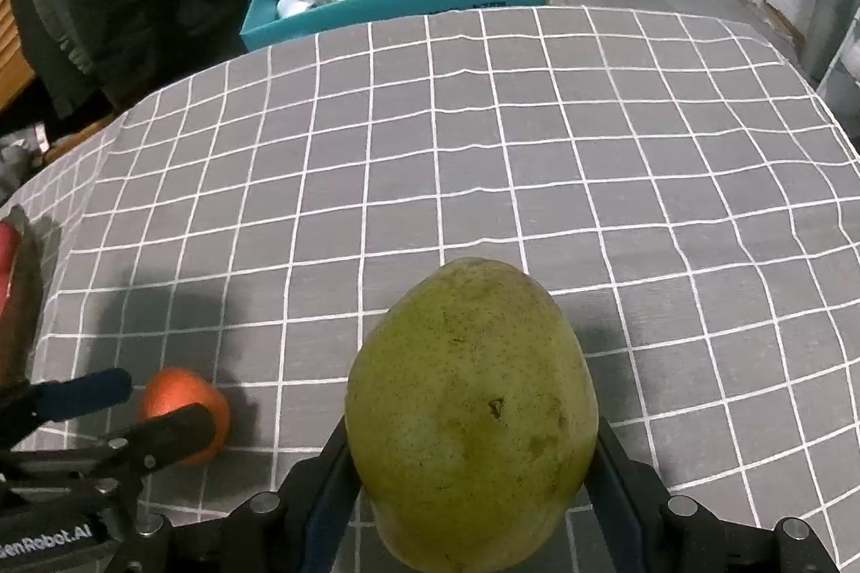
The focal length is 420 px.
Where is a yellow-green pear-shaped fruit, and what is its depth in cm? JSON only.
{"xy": [469, 404], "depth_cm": 7.5}
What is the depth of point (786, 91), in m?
0.207
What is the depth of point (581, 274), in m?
0.192
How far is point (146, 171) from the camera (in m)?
0.230
